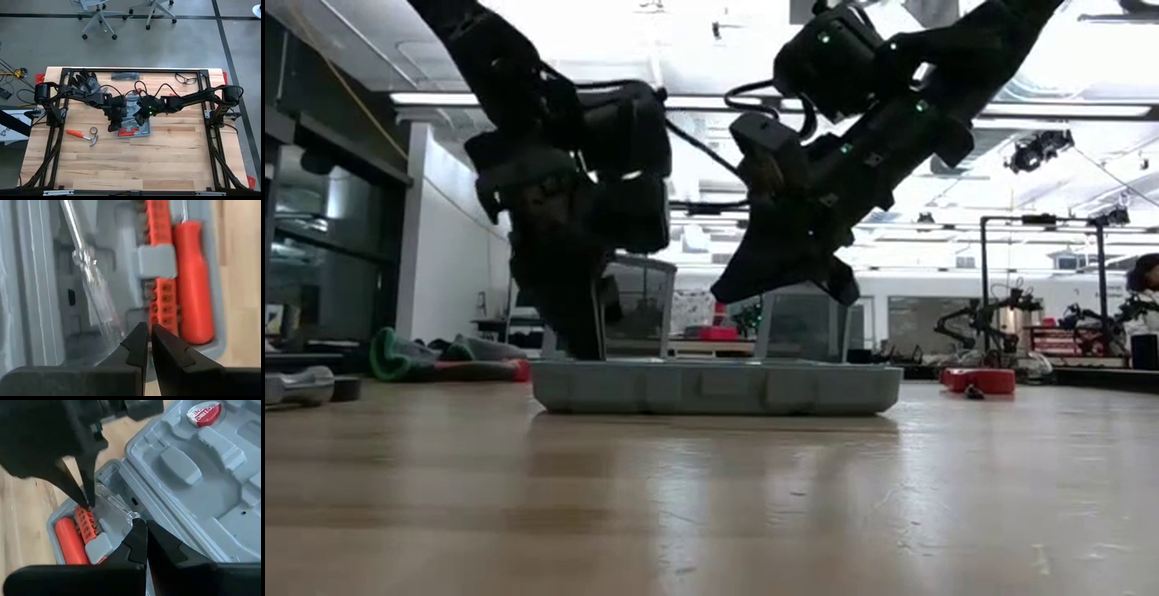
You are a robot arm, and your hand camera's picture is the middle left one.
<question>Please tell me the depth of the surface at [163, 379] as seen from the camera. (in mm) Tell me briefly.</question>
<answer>Close to 77 millimeters.</answer>
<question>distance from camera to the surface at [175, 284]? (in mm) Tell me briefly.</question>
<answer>Roughly 129 millimeters.</answer>
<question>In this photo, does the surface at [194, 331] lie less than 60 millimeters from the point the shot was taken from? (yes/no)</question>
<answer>No.</answer>
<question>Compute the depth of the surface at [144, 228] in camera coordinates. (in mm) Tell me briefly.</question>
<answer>121 millimeters.</answer>
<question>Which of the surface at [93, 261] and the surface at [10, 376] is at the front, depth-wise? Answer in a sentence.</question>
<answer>The surface at [10, 376] is nearer.</answer>
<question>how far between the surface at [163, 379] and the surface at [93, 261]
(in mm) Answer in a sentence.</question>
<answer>My estimate is 75 millimeters.</answer>
